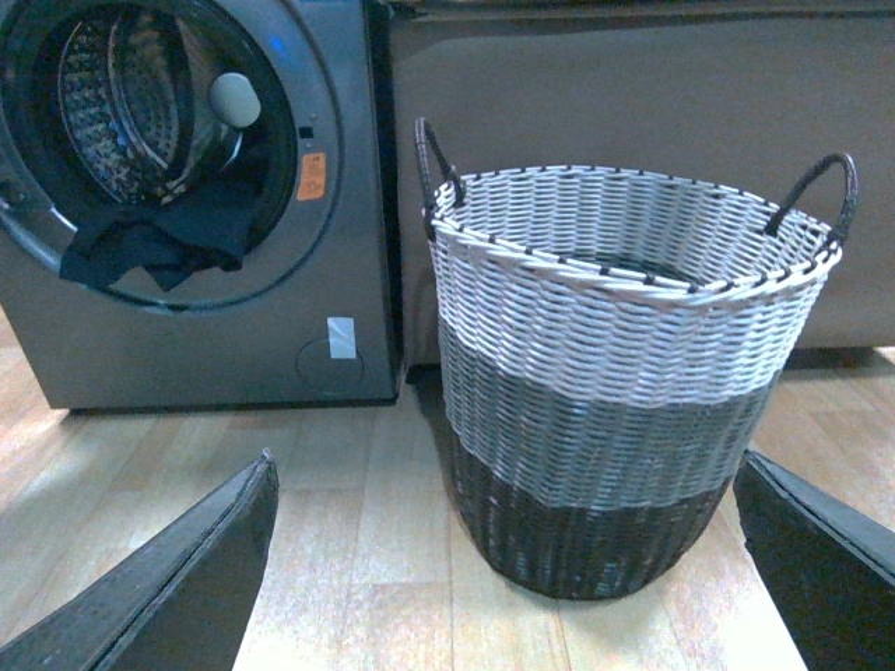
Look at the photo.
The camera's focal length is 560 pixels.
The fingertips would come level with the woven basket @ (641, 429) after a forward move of three hundred eleven millimetres.
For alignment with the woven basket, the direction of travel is right.
